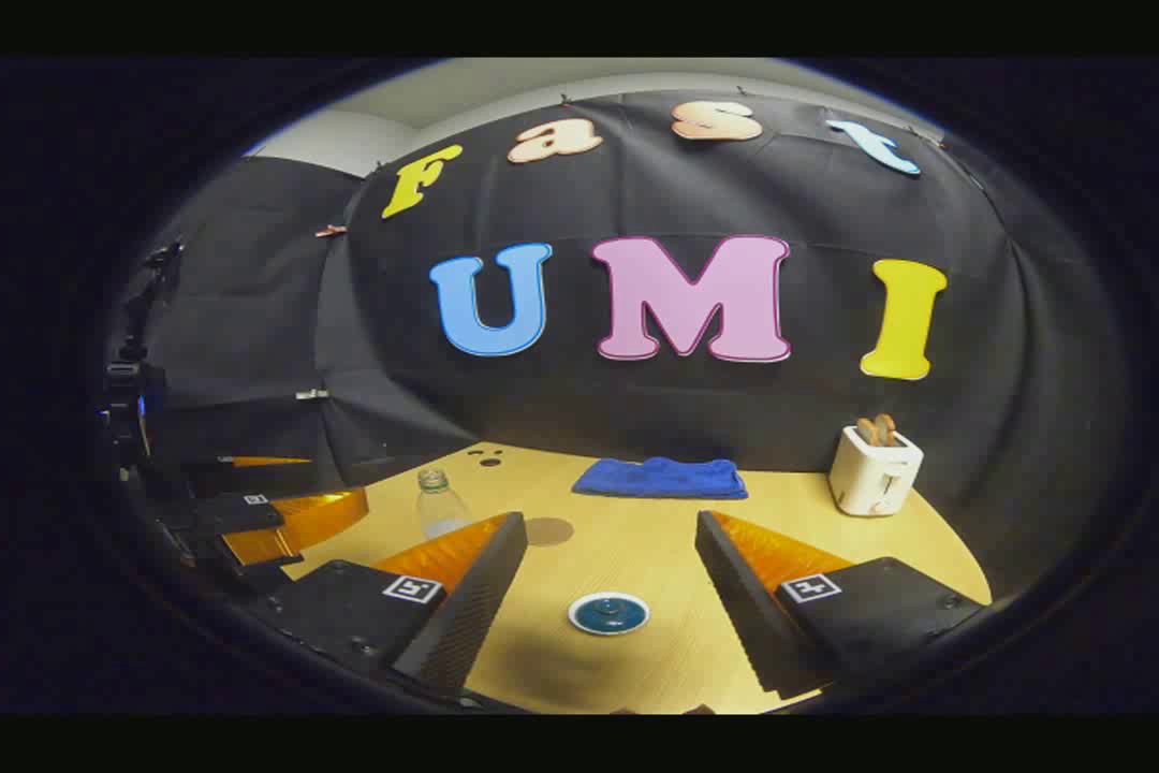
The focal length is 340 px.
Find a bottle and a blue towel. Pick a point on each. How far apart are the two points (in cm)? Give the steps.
Bottle: pixel (444, 516), depth ≈ 29.2 cm
Blue towel: pixel (664, 479), depth ≈ 67.5 cm
Difference across the image ≈ 28.1 cm
Depth difference = 67.5 − 29.2 = 38.3 cm
Straight-line distance = √(difference across the image² + depth difference²) = √(28.1² + 38.3²) = 47.5 cm
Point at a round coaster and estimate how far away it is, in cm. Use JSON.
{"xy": [606, 613], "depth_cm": 33.8}
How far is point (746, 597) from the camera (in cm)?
8.2
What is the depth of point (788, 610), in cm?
6.4
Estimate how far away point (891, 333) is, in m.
0.503
